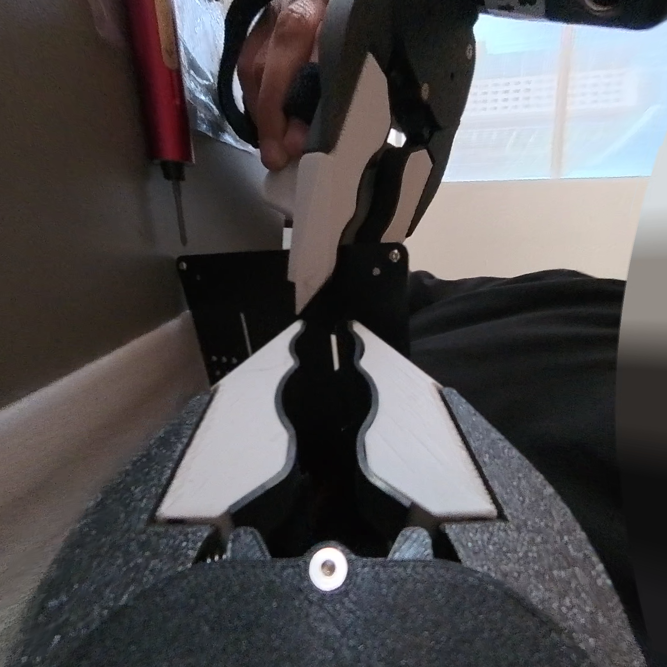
Depth reading at pixel (x=252, y=203)? Reply in plain English.
Answer: Approximately 28.7 centimeters.
Which is closest to the camera between pixel (x=433, y=558) and pixel (x=16, y=129)? Reply in plain English.
Answer: The closer one is pixel (x=433, y=558).
Figure out whether pixel (x=69, y=385) or pixel (x=562, y=464) is nearer the camera. Reply in plain English.
Answer: The nearer one is pixel (x=69, y=385).
What's the distance to pixel (x=104, y=349) from the camera position? Reply in plain English.
Answer: It's 14.4 centimeters away.
Pixel (x=233, y=426) is how far from the camera? Reply in plain English.
Answer: Maybe 8.1 centimeters.
